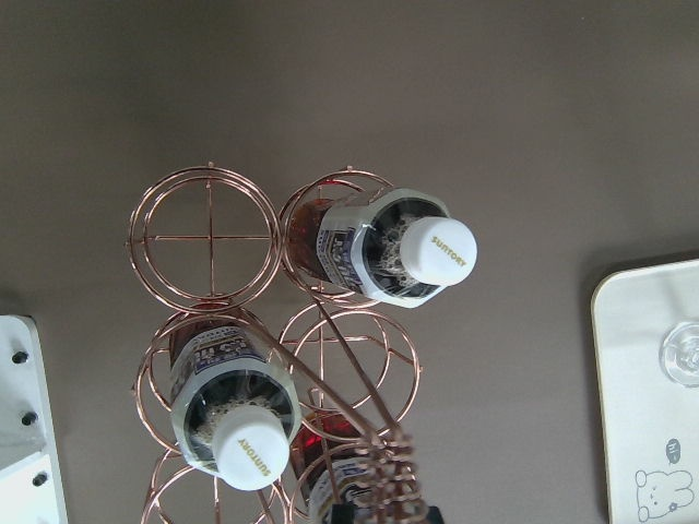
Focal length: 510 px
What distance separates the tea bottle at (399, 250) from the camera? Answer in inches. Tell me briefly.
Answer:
Around 9.5 inches.
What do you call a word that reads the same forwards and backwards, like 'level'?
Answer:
A word that reads the same in both directions is called a palindrome.
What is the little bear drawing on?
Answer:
The bear drawing is on the white, round-cornered object at the right.
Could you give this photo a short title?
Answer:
Bottles in a copper wire rack
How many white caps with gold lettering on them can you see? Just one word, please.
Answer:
Two
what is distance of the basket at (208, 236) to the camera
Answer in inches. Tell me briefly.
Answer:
Looks like 18.4 inches.
